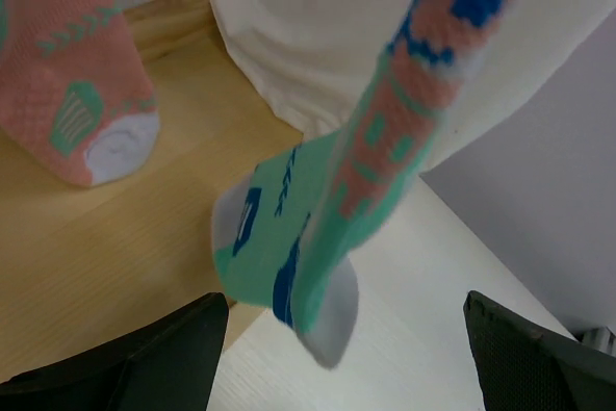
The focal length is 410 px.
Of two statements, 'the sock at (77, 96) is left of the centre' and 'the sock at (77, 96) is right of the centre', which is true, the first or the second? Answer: The first
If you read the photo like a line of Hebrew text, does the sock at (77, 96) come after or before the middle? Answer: After
